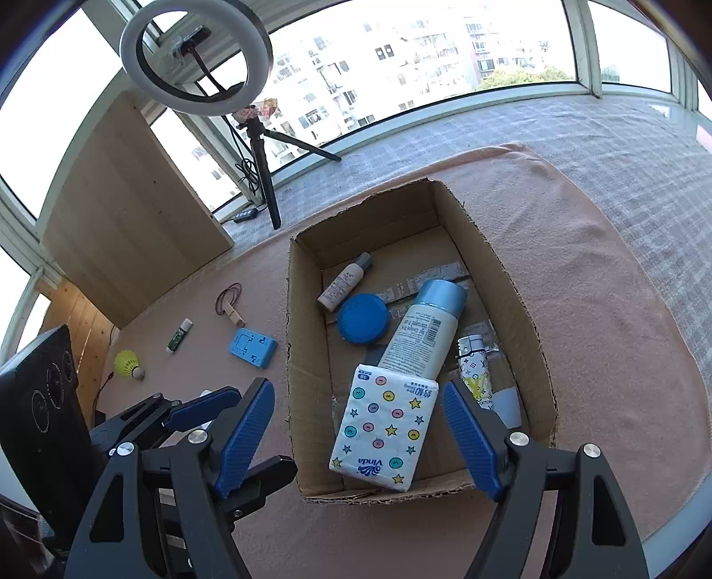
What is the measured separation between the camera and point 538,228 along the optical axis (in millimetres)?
239

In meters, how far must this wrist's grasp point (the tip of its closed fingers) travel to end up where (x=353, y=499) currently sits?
0.080

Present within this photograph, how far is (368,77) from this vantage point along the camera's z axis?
1.307 ft

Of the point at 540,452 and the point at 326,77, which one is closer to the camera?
the point at 540,452

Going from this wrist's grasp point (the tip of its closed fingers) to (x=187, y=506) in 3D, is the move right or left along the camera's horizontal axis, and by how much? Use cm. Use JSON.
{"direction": "left", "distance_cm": 4.2}

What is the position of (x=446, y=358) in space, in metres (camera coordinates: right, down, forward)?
(0.073, 0.041, 0.216)

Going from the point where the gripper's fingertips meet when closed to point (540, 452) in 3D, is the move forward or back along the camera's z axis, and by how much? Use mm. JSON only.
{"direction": "back", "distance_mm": 68}

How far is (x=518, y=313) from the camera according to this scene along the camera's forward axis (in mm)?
158

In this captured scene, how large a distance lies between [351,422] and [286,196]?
46.4cm

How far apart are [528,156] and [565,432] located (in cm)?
34.8

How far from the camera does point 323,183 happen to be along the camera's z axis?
0.463m

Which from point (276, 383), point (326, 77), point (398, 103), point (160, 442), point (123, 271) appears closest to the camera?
point (160, 442)

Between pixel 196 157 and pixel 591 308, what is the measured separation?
706mm

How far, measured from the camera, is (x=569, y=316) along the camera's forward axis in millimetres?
187

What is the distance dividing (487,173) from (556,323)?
22.7 cm

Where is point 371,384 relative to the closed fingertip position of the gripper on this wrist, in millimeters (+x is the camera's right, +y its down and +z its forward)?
(8, 10, 37)

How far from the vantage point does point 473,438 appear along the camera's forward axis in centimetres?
7.8

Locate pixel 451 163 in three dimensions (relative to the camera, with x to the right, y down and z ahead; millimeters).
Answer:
(136, -211, 342)

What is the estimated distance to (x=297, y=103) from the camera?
42.8 centimetres

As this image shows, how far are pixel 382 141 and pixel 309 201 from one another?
196mm

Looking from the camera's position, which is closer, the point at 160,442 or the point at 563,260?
the point at 160,442

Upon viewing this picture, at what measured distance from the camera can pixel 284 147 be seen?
49.5 cm

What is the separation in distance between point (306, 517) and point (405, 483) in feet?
0.396

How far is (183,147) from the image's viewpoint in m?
0.423

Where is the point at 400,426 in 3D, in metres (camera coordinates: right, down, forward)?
(0.026, 0.070, 0.153)

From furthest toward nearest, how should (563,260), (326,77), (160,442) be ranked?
(326,77) > (563,260) > (160,442)

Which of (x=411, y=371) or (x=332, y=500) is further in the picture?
(x=411, y=371)
